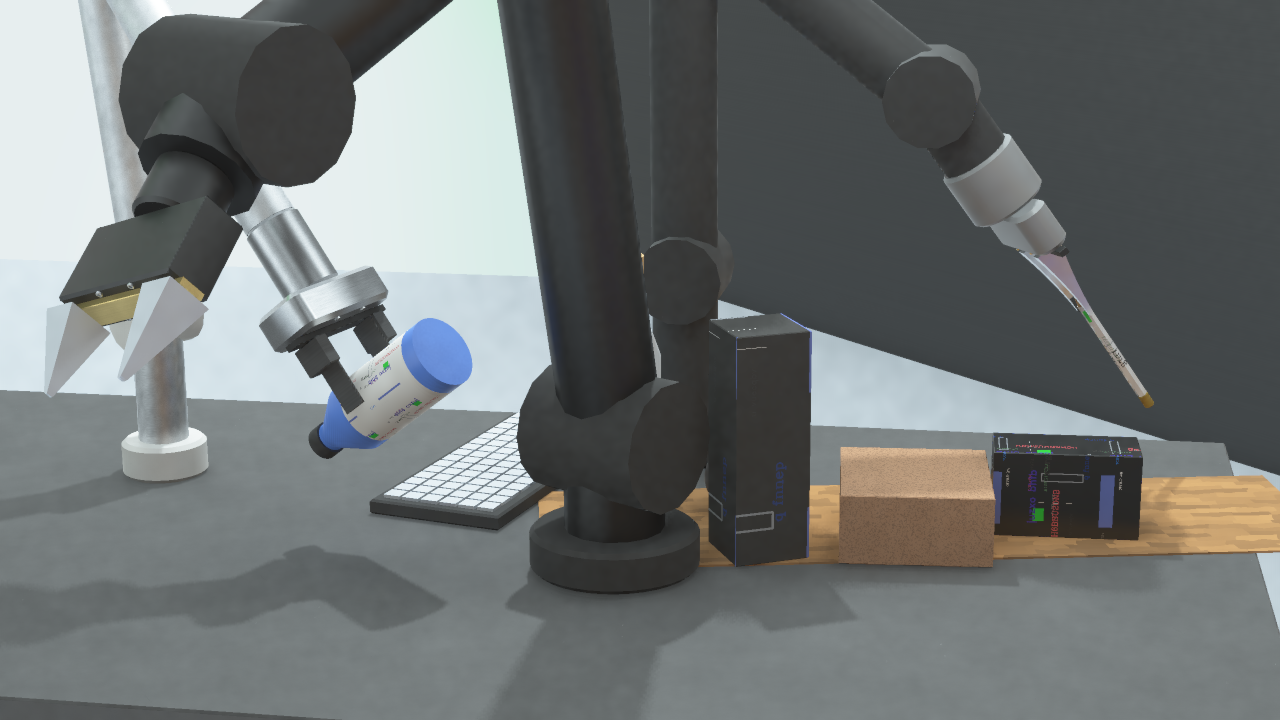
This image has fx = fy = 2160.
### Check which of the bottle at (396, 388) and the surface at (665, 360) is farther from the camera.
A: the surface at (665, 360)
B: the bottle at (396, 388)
A

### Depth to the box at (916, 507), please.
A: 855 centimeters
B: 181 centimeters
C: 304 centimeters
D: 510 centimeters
B

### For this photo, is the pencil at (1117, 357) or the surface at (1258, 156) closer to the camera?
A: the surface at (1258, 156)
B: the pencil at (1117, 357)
B

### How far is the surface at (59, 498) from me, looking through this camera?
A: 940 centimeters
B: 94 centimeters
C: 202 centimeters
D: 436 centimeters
C

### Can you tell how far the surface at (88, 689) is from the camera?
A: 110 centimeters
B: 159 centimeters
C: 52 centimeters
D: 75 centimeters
B

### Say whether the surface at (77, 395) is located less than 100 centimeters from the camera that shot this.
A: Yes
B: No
B

